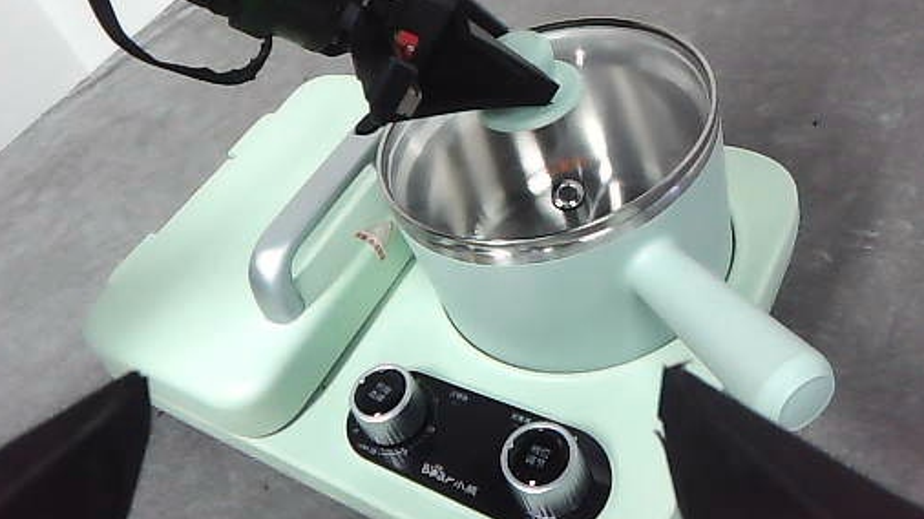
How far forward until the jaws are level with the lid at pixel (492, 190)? About 27.1 cm along the axis.
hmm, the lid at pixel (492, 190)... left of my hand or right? I'd say right.
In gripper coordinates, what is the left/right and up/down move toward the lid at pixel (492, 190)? Move the gripper 4.3 cm right and 7.0 cm down.
